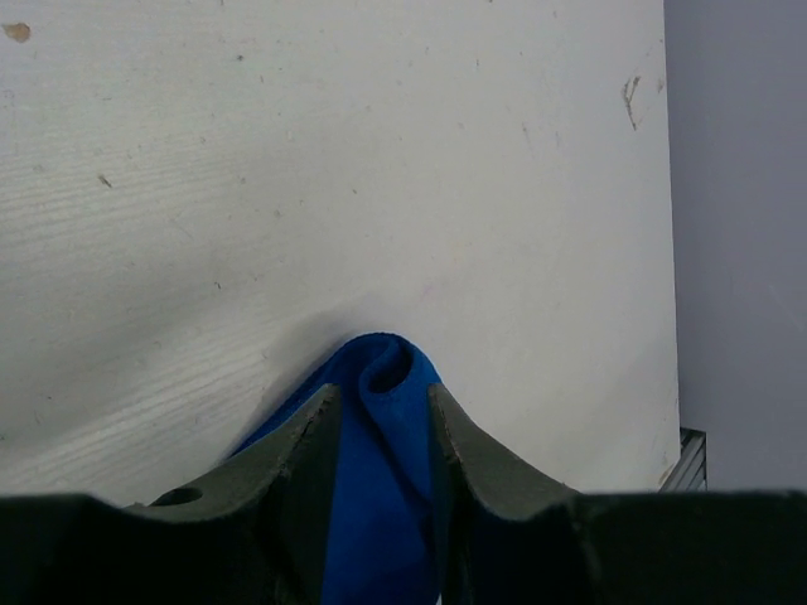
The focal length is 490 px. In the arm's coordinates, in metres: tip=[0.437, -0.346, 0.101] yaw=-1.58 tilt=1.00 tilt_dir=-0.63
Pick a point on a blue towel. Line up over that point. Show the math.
Blue towel: at (380, 564)
Going straight down, the gripper lands at: (255, 349)
Gap right in the image: about 0.060 m
Gap up in the image: about -0.119 m
Image right, in the arm's axes = (cos(yaw), sin(yaw)) = (cos(-1.58), sin(-1.58)) = (-0.009, -1.000)
Image up, in the arm's axes = (-sin(yaw), cos(yaw)) = (1.000, -0.009)
Move = gap right * image right + gap up * image up = 0.060 * (-0.009, -1.000) + (-0.119) * (1.000, -0.009) = (-0.120, -0.059) m
New position = tip + move = (0.437, -0.346) + (-0.120, -0.059) = (0.317, -0.405) m
Length of the move = sqrt((-0.120)^2 + (-0.059)^2) = 0.134 m
Lined up before the move (within 0.02 m)? 0.134 >= 0.02, so no
